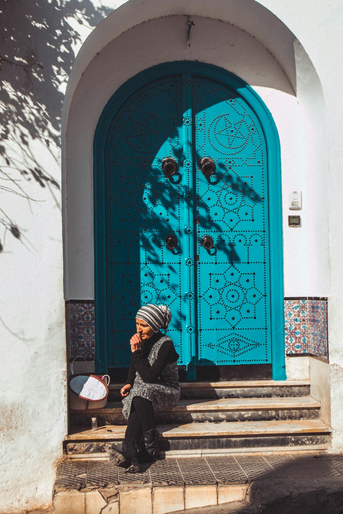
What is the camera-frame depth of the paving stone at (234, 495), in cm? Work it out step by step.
Edge pixels: (217, 494), (246, 493)
True size across the line of sight ≈ 21.0 cm
Size in the image = sqrt((246 - 217)^2 + (494 - 493)^2) = 29 px
Focal length ≈ 510 px
Depth = focal length * true size / size in the image = 510 * 21.0 / 29 = 369.3 cm
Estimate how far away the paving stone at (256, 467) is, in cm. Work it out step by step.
Edge pixels: (237, 456), (253, 480)
True size across the line of sight ≈ 22.8 cm
Size in the image = sqrt((253 - 237)^2 + (480 - 456)^2) = 29 px
Depth = focal length * true size / size in the image = 510 * 22.8 / 29 = 401.0 cm
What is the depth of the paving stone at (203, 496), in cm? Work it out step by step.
Edge pixels: (185, 496), (217, 496)
True size across the line of sight ≈ 23.3 cm
Size in the image = 217 - 185 = 32 px
Depth = focal length * true size / size in the image = 510 * 23.3 / 32 = 371.3 cm
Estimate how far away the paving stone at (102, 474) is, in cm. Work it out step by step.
Edge pixels: (86, 475), (118, 475)
True size across the line of sight ≈ 23.9 cm
Size in the image = 118 - 86 = 32 px
Depth = focal length * true size / size in the image = 510 * 23.9 / 32 = 380.9 cm
